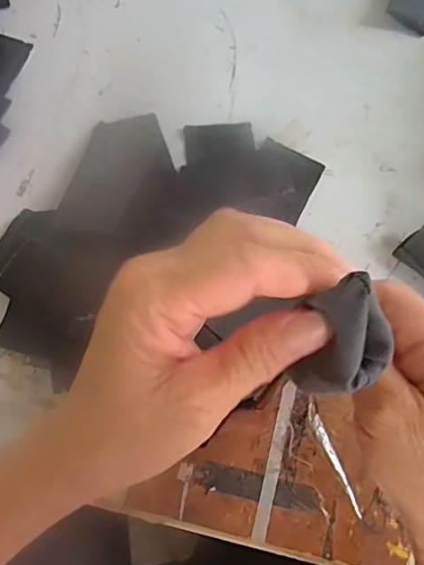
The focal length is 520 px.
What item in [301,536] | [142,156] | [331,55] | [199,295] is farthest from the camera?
[331,55]

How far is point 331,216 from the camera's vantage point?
43.2 centimetres

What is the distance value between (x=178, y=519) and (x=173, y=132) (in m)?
0.306

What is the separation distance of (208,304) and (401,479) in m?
0.118

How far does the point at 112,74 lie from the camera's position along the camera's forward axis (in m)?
0.471

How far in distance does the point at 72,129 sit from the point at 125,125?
45 millimetres

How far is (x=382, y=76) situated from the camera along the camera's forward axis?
47.8cm

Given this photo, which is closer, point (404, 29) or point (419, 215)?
point (419, 215)

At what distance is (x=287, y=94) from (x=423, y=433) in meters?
0.346

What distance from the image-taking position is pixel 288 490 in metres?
0.346

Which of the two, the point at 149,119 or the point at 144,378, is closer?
the point at 144,378

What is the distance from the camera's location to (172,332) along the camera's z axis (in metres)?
0.164

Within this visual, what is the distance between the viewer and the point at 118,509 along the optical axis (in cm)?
33.8

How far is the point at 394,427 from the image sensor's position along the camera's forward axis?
0.685 ft

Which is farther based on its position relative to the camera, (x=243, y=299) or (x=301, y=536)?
(x=301, y=536)

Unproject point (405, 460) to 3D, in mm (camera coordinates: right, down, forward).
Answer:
(78, 73, 208)

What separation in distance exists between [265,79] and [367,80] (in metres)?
0.088

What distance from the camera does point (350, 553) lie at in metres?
0.336

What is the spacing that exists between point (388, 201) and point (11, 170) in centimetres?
31.1

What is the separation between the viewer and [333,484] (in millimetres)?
349

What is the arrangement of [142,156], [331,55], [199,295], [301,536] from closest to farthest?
1. [199,295]
2. [301,536]
3. [142,156]
4. [331,55]

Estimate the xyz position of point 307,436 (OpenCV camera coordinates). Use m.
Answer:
(0.067, 0.109, 0.359)

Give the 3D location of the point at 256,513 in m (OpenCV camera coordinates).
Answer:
(0.030, 0.157, 0.340)
